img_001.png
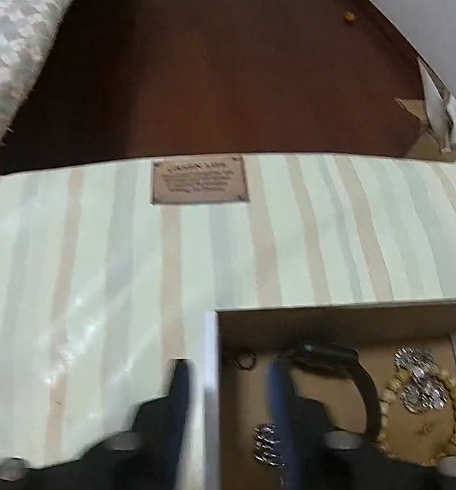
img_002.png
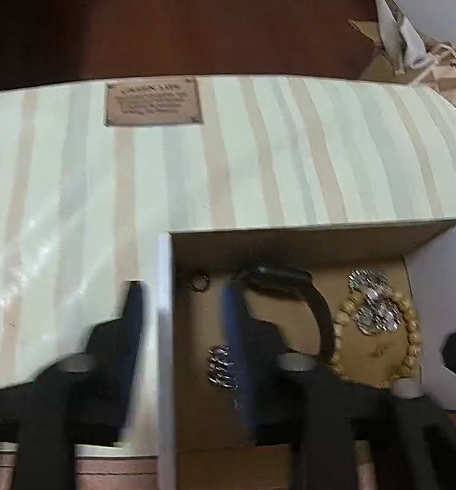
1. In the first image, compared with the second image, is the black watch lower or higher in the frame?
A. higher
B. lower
B
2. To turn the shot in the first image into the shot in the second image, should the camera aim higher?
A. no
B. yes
A
